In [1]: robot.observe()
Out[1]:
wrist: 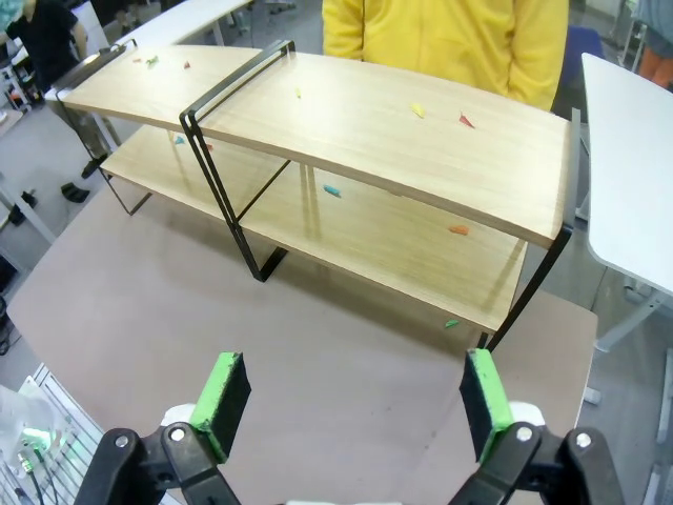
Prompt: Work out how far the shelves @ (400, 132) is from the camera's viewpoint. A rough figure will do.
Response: 47 centimeters.

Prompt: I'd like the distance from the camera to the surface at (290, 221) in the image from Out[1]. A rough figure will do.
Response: Somewhere near 71 centimeters.

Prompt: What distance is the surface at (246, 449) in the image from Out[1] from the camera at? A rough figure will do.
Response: Close to 58 centimeters.

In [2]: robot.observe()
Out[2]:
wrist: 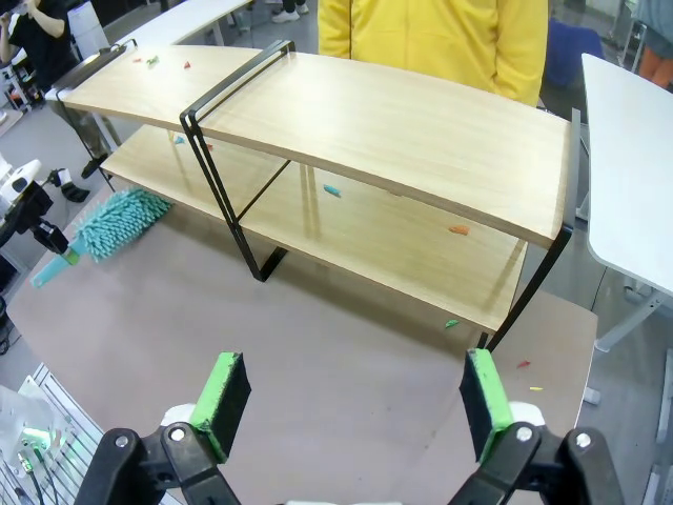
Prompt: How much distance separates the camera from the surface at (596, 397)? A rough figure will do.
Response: Maybe 110 centimeters.

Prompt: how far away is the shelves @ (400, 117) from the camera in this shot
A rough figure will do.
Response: Approximately 49 centimeters.

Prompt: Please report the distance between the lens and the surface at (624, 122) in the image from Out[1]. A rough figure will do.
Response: Estimated at 89 centimeters.

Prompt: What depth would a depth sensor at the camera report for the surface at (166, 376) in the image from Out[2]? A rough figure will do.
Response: Maybe 67 centimeters.

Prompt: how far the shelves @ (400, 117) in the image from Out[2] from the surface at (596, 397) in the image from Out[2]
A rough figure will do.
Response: It's about 126 centimeters.

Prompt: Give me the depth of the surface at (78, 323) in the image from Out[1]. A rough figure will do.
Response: Roughly 80 centimeters.

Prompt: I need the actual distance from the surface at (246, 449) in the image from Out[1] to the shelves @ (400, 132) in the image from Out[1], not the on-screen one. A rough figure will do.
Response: I get 54 centimeters.

